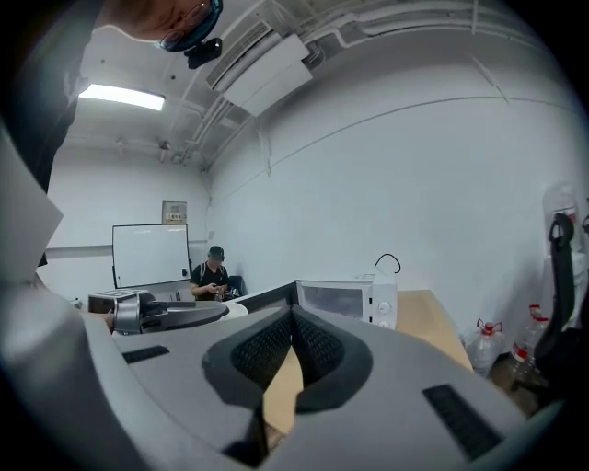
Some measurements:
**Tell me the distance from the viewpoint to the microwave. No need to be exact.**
The microwave sits about 0.5 m away.

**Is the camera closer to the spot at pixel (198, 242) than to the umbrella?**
I'd need a view that shows the umbrella, and this one doesn't.

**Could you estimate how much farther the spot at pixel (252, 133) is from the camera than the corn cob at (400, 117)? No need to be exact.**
I can't tell, because I don't see any corn cob.

